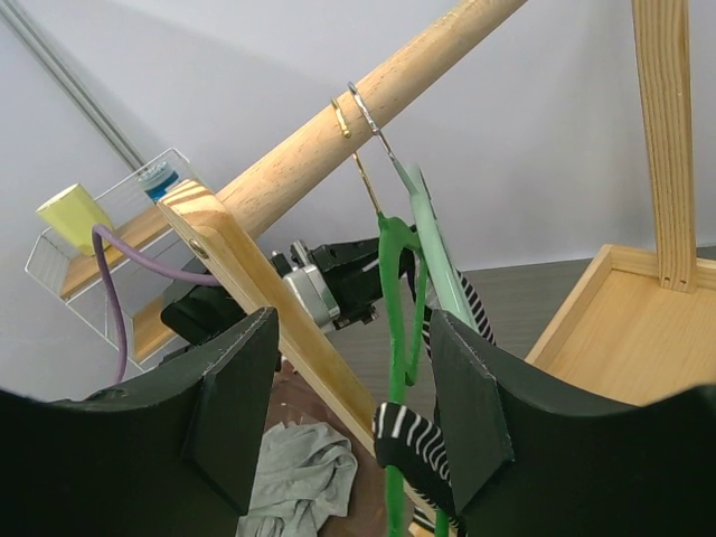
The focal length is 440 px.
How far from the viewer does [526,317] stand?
31.21 inches

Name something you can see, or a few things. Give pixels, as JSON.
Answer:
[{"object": "hanger", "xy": [396, 338]}]

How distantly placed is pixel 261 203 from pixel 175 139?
2.900 feet

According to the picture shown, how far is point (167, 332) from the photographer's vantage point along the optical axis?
812 mm

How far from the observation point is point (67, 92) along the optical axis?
0.909 meters

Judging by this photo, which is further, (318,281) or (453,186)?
(453,186)

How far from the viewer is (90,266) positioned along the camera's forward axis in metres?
0.752

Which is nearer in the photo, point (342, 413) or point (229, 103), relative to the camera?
point (342, 413)

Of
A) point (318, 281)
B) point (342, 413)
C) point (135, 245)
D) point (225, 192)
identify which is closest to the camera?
point (225, 192)

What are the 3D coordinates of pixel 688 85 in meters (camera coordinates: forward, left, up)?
(0.493, -0.374, 0.208)

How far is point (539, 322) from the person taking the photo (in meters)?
0.769

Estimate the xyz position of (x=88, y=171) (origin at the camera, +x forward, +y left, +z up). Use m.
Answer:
(0.932, 0.582, 0.207)

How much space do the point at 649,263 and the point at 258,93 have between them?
29.46 inches

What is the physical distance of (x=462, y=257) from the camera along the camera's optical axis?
3.115 ft

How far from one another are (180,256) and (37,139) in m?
0.393

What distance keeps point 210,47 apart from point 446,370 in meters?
0.842

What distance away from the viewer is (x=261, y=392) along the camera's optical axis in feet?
0.409

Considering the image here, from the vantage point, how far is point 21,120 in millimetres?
834
